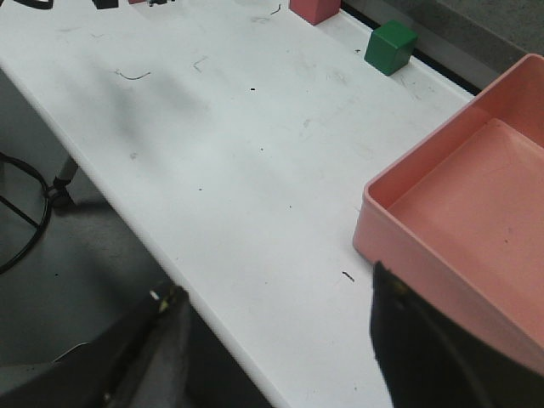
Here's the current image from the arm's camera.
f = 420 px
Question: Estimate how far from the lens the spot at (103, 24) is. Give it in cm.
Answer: It's 63.6 cm away.

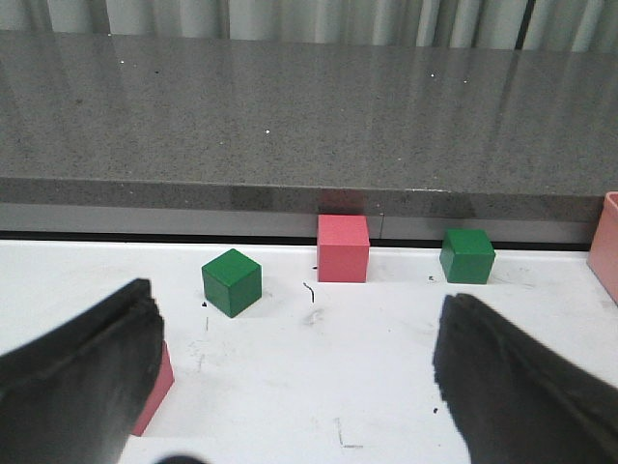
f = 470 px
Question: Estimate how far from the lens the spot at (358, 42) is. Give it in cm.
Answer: It's 113.3 cm away.

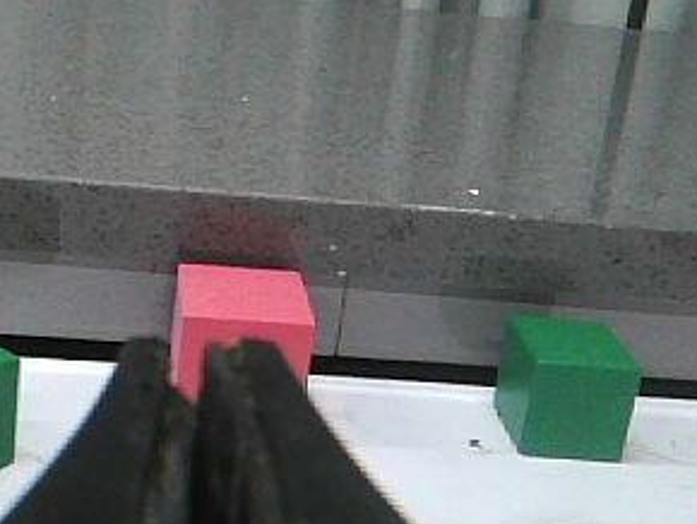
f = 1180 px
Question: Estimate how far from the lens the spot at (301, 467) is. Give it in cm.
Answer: It's 9.4 cm away.

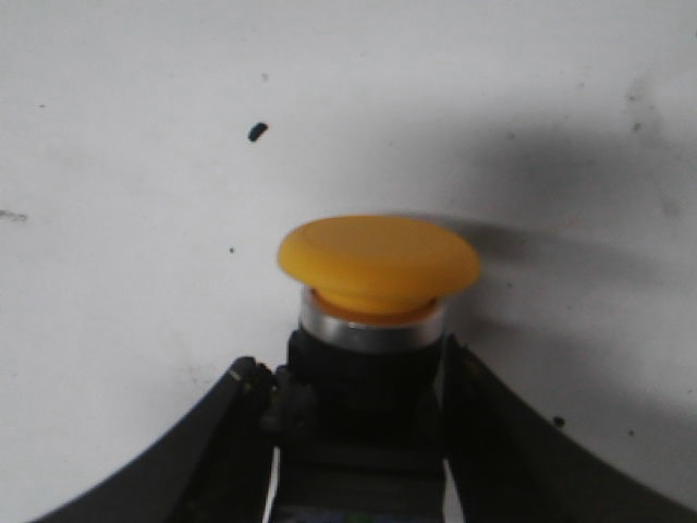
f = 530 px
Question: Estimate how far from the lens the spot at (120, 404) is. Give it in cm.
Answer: It's 16.4 cm away.

